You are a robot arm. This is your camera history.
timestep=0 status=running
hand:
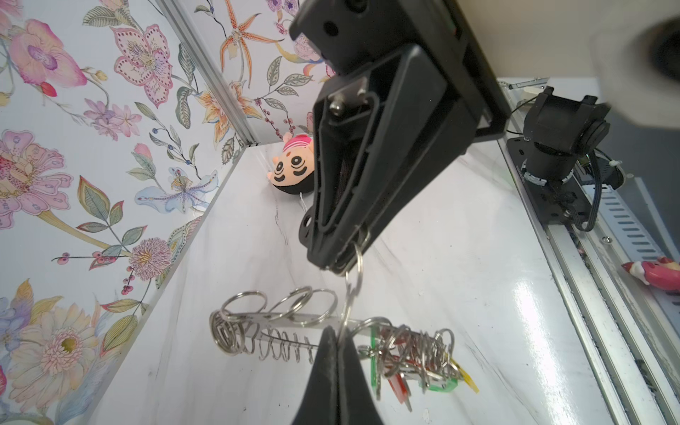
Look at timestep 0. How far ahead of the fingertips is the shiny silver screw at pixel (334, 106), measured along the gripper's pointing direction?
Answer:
The shiny silver screw at pixel (334, 106) lies ahead of the gripper tips, along the gripper axis, by 6.0 cm.
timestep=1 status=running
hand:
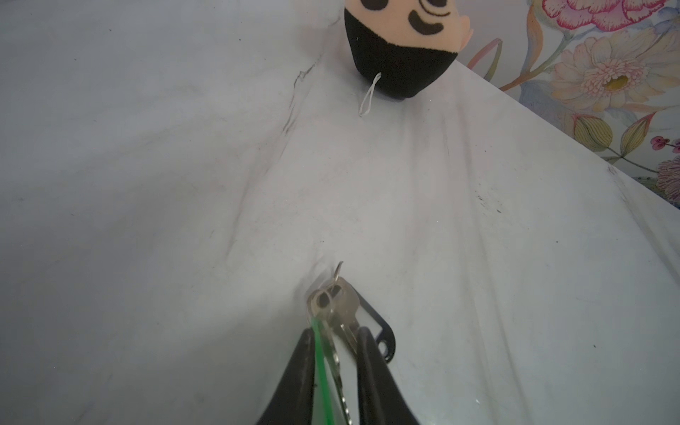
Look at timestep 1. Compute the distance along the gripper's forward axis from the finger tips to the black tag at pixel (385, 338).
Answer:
Depth-wise, along the approach, the black tag at pixel (385, 338) lies in front of the fingers by 2.4 cm.
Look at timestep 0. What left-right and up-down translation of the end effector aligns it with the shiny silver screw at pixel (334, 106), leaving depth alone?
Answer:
To aim the arm at the shiny silver screw at pixel (334, 106), jog it 0.1 cm right and 7.7 cm up.
